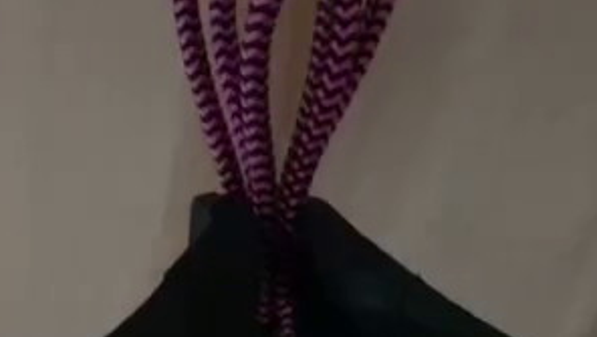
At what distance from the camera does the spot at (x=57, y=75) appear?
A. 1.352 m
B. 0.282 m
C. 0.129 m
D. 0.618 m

C. 0.129 m

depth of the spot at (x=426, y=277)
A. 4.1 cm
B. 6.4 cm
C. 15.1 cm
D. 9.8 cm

C. 15.1 cm

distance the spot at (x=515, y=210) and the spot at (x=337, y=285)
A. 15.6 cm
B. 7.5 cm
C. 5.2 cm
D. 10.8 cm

B. 7.5 cm

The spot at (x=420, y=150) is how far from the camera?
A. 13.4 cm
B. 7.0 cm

A. 13.4 cm

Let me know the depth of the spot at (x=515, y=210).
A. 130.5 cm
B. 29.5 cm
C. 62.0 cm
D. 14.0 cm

D. 14.0 cm

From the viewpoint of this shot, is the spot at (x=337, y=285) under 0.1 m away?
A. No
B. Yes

B. Yes

